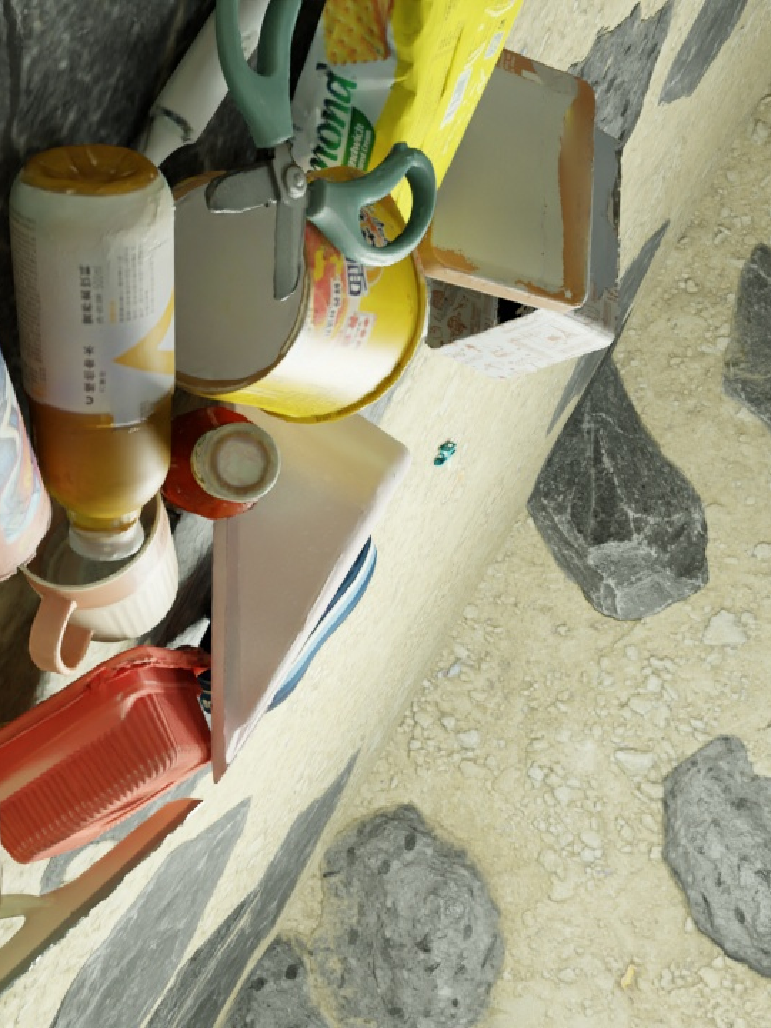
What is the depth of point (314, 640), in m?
1.042
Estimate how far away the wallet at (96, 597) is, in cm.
83.1
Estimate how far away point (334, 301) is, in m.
0.627
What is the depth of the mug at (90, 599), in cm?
70.0
